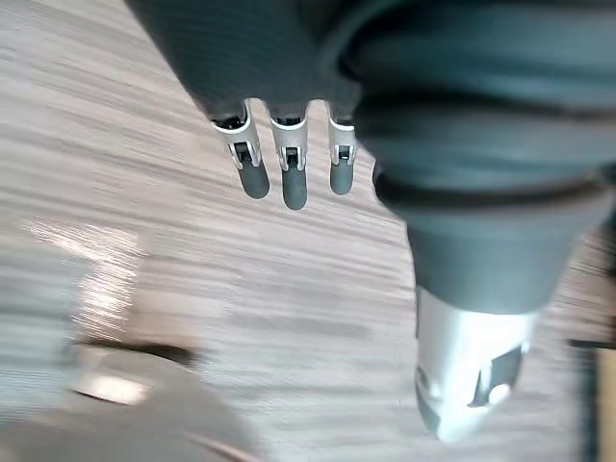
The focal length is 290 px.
Input: Determine whether the surface at (590, 342) or the surface at (366, 158) is closer to the camera.
Output: the surface at (366, 158)
Input: How distant is the surface at (590, 342) from the surface at (366, 158)?
Output: 0.958 m
Input: is the surface at (446, 425) more distant from the lens than the surface at (61, 33)
Output: no
Input: Need depth of the surface at (58, 52) from the camera.
Output: 0.472 m
Input: Compute the depth of the surface at (529, 369) in camera coordinates.
Output: 0.858 m
Input: Estimate the camera's range to the surface at (516, 352).
Output: 0.072 m
Input: What distance is there between the surface at (516, 352) and the surface at (61, 33)?
Output: 0.728 m
